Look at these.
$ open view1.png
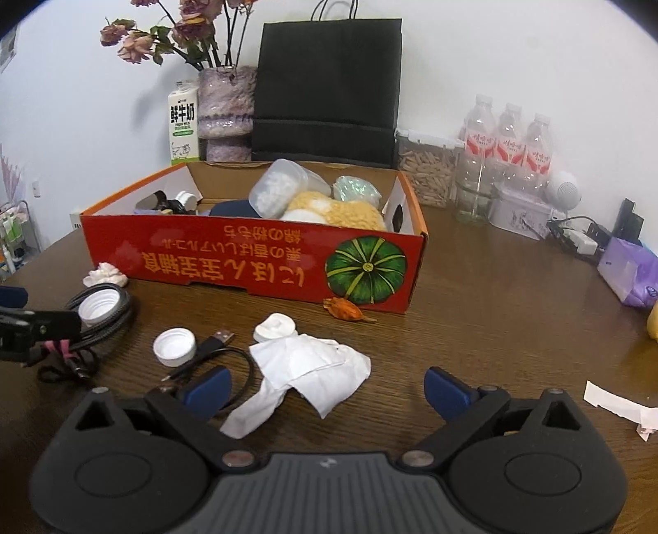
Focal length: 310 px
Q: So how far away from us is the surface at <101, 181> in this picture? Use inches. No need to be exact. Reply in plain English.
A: Roughly 31 inches.
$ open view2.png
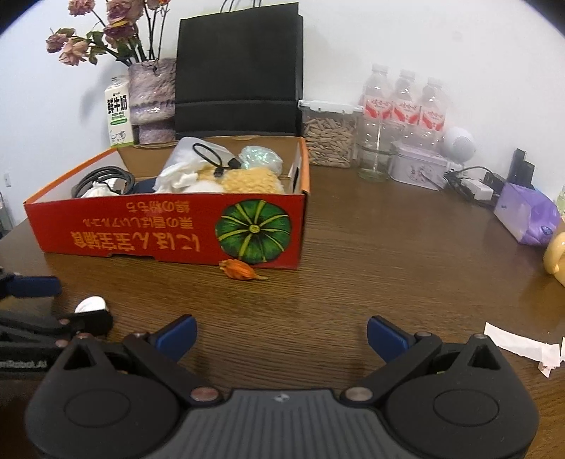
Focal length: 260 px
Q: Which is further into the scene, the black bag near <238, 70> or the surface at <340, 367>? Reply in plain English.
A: That's the black bag near <238, 70>.
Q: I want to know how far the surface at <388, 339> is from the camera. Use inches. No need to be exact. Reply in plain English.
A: Roughly 4 inches from the viewpoint.
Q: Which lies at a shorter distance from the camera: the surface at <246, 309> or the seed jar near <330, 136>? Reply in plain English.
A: The surface at <246, 309> is closer.
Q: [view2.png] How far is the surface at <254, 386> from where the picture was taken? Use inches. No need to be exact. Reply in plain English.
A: It's roughly 5 inches from the lens.
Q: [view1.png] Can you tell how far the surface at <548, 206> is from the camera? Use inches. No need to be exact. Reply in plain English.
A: Maybe 16 inches.
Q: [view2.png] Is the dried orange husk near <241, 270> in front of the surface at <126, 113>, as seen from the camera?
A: yes
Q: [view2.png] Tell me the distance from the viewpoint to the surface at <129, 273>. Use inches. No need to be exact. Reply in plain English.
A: 8 inches, roughly.
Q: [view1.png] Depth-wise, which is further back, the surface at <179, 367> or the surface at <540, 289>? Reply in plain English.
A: The more distant is the surface at <540, 289>.
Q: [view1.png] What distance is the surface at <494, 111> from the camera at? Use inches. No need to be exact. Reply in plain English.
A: 17 inches, roughly.
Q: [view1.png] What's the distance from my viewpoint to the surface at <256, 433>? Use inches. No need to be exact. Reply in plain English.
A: Somewhere near 6 inches.
